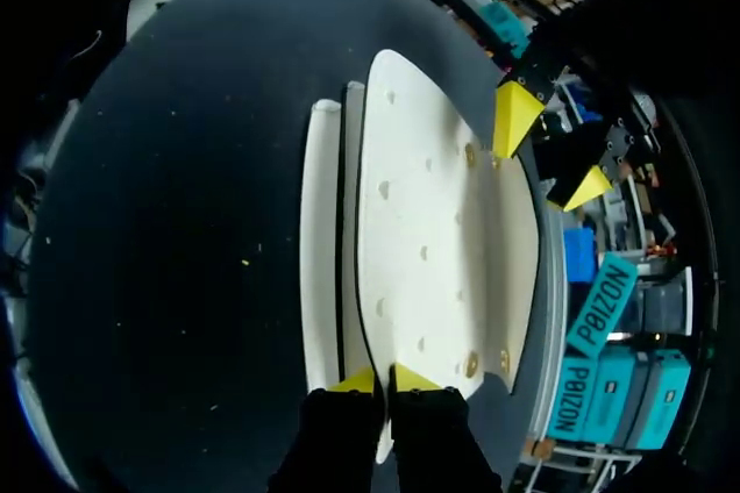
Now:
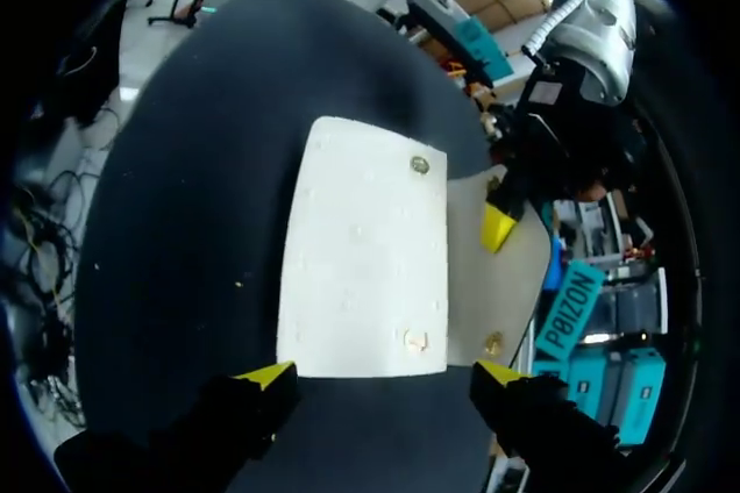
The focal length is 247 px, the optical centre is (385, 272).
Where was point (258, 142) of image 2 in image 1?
[285, 73]
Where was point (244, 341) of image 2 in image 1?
[255, 353]
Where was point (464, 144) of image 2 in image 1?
hidden
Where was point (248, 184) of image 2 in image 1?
[268, 119]
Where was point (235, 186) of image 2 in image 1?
[249, 121]
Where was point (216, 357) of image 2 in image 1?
[212, 378]
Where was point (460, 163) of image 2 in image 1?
hidden
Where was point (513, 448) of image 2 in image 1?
on the gripper
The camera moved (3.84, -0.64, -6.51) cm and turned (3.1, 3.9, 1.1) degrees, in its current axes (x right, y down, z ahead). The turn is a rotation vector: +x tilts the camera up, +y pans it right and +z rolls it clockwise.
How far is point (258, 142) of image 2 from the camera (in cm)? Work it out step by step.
Same point in image 1: (285, 73)
Lens distortion: too large to triangulate
Estimated depth ≈ 18.1 cm
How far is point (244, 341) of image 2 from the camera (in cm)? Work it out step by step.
Same point in image 1: (255, 353)
Lens distortion: too large to triangulate
Estimated depth ≈ 16.3 cm
